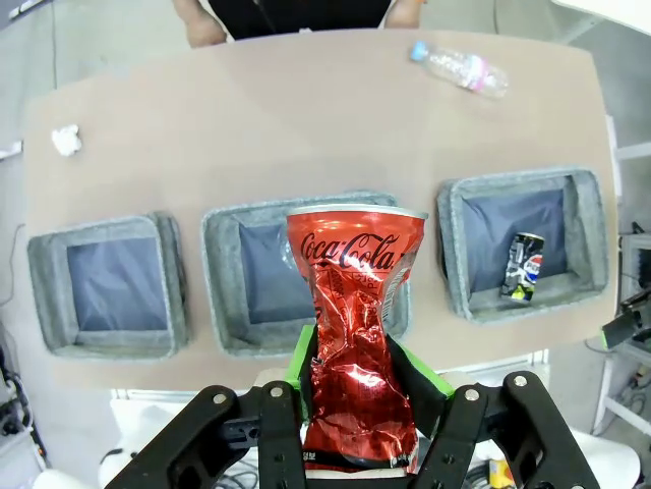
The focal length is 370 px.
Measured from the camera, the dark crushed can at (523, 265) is 548 mm away.
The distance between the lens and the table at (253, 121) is 564 mm.
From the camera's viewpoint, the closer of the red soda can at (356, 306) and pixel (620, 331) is the red soda can at (356, 306).
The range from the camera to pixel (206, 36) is 561 mm.
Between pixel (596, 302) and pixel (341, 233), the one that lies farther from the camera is pixel (596, 302).
